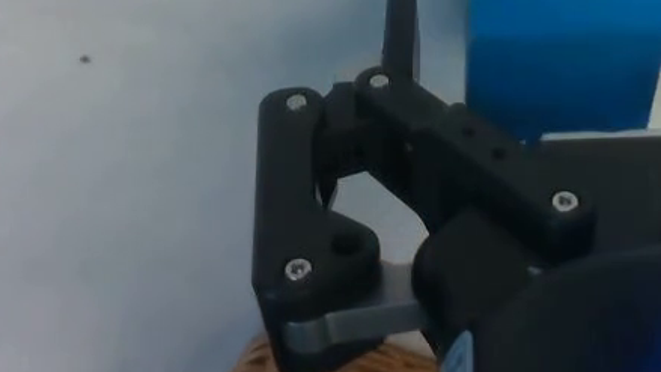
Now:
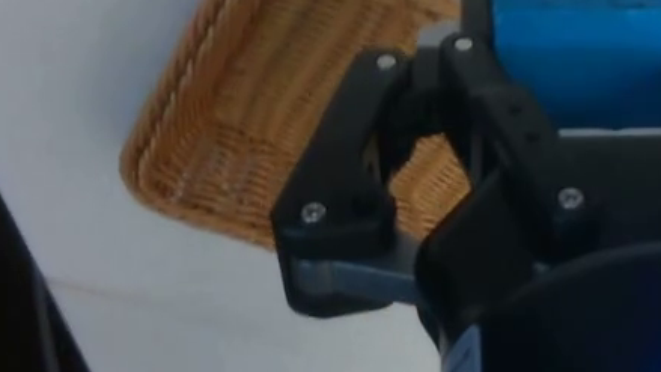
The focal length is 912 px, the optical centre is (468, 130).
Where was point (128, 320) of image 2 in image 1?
out of view
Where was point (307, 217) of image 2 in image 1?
moved
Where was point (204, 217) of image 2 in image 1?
out of view
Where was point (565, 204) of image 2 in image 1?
moved
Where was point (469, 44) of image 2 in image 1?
moved
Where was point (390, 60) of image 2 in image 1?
moved
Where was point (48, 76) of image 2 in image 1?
out of view
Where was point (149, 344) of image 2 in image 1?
out of view
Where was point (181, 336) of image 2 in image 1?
out of view
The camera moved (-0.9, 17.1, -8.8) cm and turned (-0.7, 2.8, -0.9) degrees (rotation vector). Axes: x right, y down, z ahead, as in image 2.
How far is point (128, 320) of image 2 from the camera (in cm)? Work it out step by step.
In image 1: out of view, so can't triangulate
Depth by eye ~ 66.3 cm
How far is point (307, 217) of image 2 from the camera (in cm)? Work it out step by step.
In image 1: it moved, so can't triangulate
Depth by eye ~ 14.9 cm
